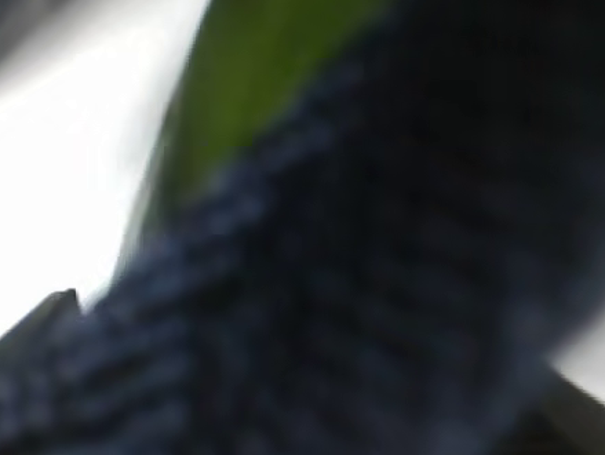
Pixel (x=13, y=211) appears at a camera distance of 15.1 centimeters.
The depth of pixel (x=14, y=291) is 16.0 centimeters.
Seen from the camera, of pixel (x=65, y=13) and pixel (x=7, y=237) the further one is pixel (x=7, y=237).
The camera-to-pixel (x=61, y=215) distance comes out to 14.7 centimeters.
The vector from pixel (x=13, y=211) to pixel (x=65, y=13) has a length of 4.8 centimeters.
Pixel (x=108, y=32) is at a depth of 13.0 centimeters.
